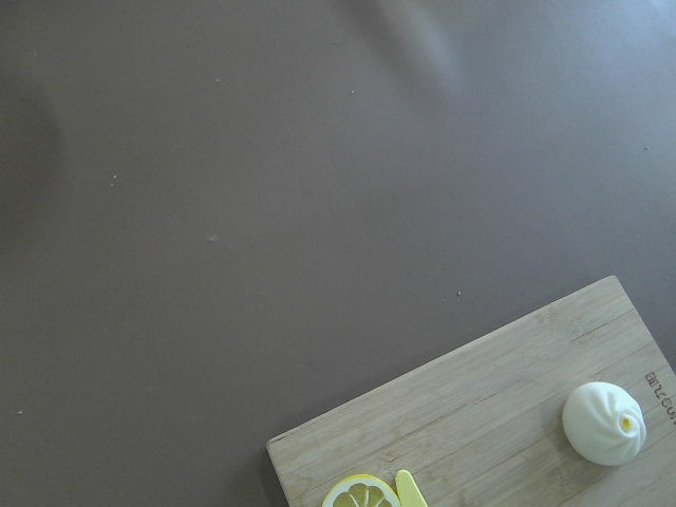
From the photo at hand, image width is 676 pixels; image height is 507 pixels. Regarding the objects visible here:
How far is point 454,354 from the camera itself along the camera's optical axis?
1.263 ft

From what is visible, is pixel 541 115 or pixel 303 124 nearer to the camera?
pixel 303 124

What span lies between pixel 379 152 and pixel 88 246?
25.5 centimetres

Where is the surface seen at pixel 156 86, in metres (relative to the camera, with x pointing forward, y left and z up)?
(0.428, 0.158, 0.149)

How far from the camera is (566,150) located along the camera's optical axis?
0.49 metres

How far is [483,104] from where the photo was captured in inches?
19.29

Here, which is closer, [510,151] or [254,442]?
[254,442]

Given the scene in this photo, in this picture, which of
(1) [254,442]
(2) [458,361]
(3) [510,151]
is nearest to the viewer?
(1) [254,442]

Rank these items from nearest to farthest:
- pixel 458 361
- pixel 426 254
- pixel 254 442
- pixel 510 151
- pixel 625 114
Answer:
1. pixel 254 442
2. pixel 458 361
3. pixel 426 254
4. pixel 510 151
5. pixel 625 114

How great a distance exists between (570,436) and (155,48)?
472mm

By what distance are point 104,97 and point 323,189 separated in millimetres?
201

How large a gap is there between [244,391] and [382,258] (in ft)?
0.51

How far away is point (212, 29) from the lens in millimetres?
459

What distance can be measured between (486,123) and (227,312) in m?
0.31

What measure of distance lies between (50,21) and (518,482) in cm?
53.9

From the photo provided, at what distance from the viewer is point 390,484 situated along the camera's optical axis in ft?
1.11

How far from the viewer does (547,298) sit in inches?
16.97

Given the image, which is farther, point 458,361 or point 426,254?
point 426,254

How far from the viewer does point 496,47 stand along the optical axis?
0.52m

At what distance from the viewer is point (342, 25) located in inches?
19.27

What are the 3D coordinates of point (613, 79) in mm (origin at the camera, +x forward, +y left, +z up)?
(536, -300, 194)

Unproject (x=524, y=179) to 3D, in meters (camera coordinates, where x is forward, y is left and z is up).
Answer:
(0.469, -0.177, 0.074)

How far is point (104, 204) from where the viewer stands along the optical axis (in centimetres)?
38.5
